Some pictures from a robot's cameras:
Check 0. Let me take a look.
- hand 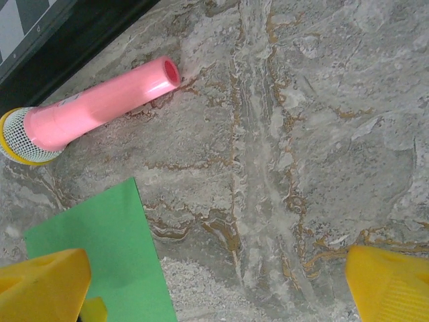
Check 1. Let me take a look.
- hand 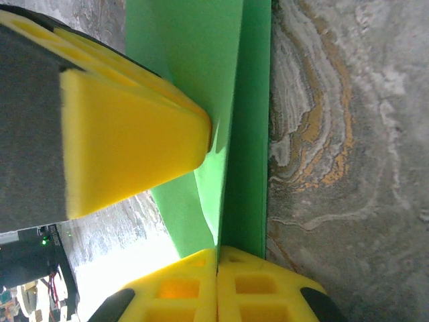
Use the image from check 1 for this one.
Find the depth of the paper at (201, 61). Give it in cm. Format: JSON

{"result_cm": 9.5}

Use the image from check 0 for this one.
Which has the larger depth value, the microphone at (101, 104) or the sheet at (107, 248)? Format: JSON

{"result": "sheet"}

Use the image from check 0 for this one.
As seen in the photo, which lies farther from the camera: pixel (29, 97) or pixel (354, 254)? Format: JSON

{"result": "pixel (29, 97)"}

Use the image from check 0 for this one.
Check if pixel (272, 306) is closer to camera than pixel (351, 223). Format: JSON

{"result": false}

